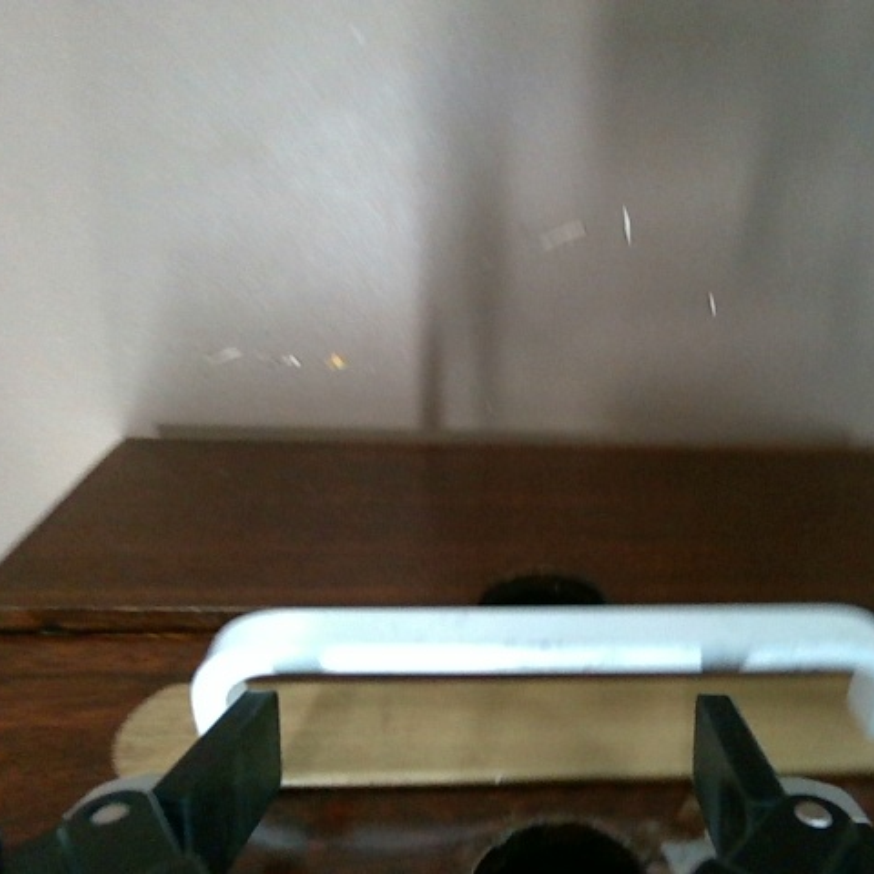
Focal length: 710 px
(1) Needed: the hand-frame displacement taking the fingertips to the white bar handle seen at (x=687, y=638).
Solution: Shift 1.7 inches right, 0.8 inches up and 0.2 inches back.
